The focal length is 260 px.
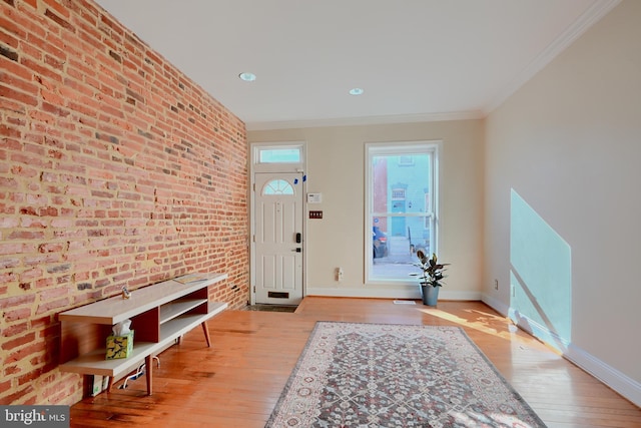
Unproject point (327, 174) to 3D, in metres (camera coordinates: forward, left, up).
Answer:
(4.20, -0.10, 0.62)

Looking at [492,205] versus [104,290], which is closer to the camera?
[104,290]

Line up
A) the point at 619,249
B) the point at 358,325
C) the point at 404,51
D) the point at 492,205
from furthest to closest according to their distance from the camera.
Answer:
the point at 492,205 > the point at 358,325 > the point at 404,51 > the point at 619,249

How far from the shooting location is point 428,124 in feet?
13.0

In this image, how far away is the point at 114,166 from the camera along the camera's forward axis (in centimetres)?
197

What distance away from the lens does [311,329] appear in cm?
290

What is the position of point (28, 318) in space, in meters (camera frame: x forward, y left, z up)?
(1.41, 1.56, -0.56)

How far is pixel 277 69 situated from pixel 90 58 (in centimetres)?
150

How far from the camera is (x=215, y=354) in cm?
236

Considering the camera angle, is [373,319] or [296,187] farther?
[296,187]

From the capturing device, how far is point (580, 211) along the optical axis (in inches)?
84.4

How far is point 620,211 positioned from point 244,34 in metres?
3.09

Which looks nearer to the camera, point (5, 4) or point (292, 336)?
point (5, 4)

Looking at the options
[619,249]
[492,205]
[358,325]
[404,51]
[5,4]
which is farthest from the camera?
[492,205]

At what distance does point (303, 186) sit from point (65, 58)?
2.97m

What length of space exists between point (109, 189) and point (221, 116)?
2009mm

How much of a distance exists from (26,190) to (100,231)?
486 millimetres

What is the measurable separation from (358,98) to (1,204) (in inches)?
128

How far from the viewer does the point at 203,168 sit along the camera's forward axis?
3125 mm

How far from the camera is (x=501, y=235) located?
134 inches

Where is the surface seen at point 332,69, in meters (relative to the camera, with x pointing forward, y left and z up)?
(2.70, -0.12, 1.47)

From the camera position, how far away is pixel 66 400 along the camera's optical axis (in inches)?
64.2

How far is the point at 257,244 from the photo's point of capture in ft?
14.1
